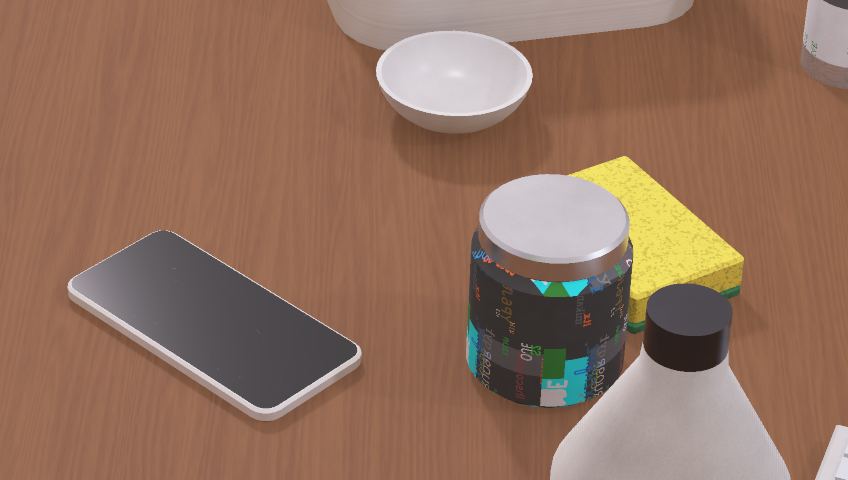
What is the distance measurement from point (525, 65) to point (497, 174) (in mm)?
78

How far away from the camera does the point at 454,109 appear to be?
63.30 inches

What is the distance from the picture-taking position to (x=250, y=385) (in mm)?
1393

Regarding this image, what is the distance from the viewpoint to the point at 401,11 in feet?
5.40

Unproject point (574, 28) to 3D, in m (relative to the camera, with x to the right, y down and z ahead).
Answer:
(0.092, -0.129, 1.682)

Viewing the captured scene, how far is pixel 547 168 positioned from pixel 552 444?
0.790 ft

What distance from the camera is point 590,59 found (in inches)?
65.47

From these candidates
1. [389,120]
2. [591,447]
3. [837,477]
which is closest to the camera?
[591,447]

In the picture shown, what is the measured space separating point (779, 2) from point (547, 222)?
417 millimetres

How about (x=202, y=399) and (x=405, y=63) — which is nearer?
(x=202, y=399)

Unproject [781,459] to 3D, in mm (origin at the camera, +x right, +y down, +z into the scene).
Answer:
(130, 80, 1005)

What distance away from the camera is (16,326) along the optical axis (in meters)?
1.44

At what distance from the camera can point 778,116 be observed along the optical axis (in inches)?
63.74

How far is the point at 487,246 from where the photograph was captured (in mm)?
1359

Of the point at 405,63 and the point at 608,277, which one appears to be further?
the point at 405,63

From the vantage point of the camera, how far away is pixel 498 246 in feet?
4.43

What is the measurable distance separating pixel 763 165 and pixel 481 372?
26.7 cm

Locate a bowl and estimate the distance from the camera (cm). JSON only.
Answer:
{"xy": [454, 80], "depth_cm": 163.0}
